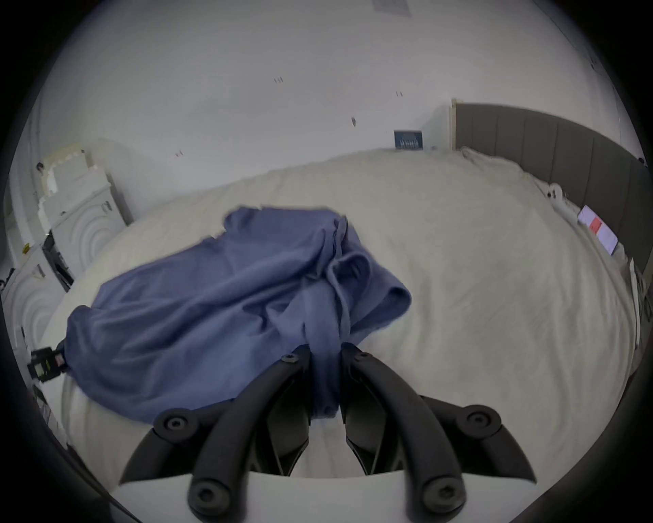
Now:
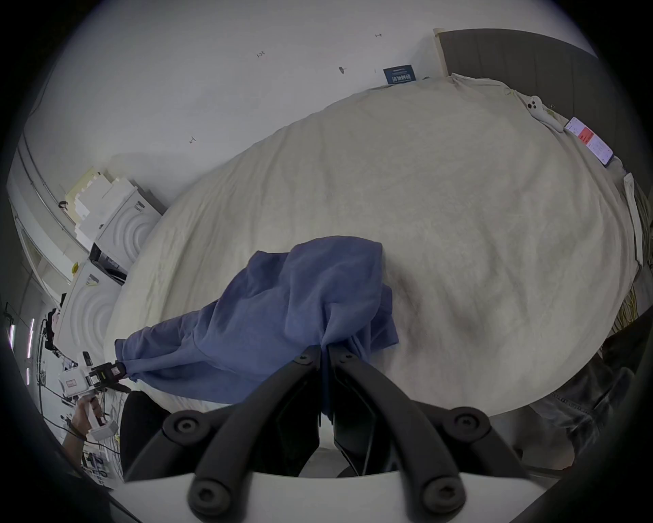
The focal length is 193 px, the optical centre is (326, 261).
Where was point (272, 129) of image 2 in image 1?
[264, 168]
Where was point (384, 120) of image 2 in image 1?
[411, 191]
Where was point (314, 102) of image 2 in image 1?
[316, 150]
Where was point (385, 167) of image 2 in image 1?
[438, 266]
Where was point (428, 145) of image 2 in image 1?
[479, 240]
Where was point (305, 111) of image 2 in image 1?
[305, 157]
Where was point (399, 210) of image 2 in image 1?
[475, 350]
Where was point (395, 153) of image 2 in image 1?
[444, 245]
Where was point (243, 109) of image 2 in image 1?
[241, 136]
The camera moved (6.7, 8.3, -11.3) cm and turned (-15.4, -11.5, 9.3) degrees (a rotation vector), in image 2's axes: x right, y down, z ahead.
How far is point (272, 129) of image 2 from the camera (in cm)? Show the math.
In image 1: (264, 168)
Lens distortion: too large to triangulate
Depth ≈ 93.2 cm
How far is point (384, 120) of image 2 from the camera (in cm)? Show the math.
In image 1: (411, 191)
Lens distortion: too large to triangulate
Depth ≈ 38.9 cm
